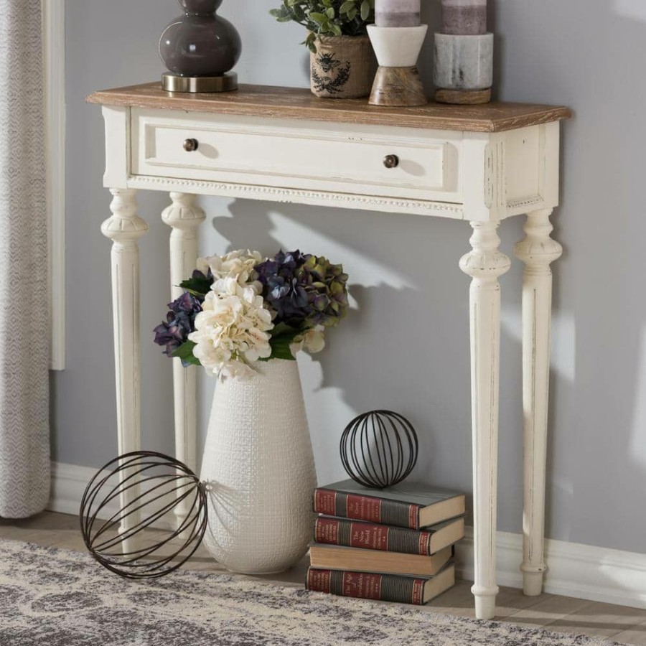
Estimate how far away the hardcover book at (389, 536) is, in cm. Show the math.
Edge pixels: (314, 535), (464, 536)
Real span ≈ 29.0 cm
Span in the image = √((464 - 314)² + (536 - 535)²) = 150 px
Focal length ≈ 2180 px
Distance = focal length × real span / span in the image = 2180 × 29.0 / 150 = 421.5 cm
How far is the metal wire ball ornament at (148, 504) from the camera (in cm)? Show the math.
Edge pixels: (143, 450), (143, 579)
Real span ≈ 28.0 cm
Span in the image = 579 - 450 = 129 px
Distance = focal length × real span / span in the image = 2180 × 28.0 / 129 = 473.2 cm
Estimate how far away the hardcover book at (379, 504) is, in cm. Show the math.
Edge pixels: (314, 493), (465, 512)
Real span ≈ 29.6 cm
Span in the image = √((465 - 314)² + (512 - 493)²) = 152 px
Distance = focal length × real span / span in the image = 2180 × 29.6 / 152 = 424.5 cm
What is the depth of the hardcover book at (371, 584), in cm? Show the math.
Edge pixels: (305, 586), (454, 584)
Real span ≈ 28.8 cm
Span in the image = √((454 - 305)² + (586 - 584)²) = 149 px
Distance = focal length × real span / span in the image = 2180 × 28.8 / 149 = 421.4 cm
